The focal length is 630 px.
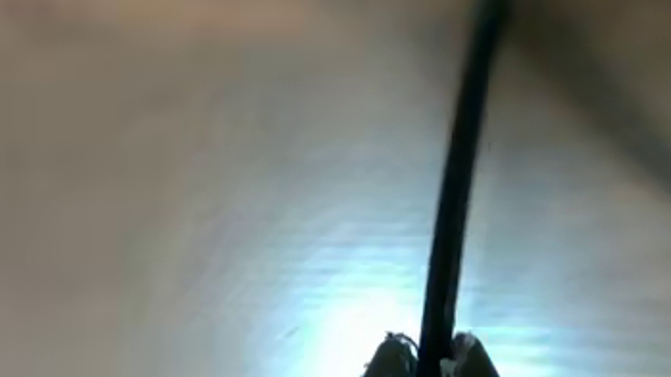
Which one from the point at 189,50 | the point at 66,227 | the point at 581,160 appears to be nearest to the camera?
the point at 581,160

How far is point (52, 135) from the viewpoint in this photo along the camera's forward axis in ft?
0.63

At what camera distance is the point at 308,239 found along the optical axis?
0.17m

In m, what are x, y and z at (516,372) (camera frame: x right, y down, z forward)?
(0.049, 0.050, 0.166)

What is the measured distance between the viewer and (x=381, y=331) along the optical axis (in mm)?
174

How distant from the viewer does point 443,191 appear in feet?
0.53

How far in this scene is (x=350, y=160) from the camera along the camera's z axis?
167mm

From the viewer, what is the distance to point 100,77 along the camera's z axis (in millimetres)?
184

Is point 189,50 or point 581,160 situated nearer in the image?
point 581,160

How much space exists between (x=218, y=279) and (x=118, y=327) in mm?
37

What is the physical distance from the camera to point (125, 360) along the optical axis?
20.0 cm

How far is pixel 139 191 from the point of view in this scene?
7.37 inches

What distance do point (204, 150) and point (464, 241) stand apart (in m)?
0.08

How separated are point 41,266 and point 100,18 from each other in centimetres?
7.7

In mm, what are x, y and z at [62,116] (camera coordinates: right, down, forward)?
(-77, -21, 189)

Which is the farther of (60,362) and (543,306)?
(60,362)

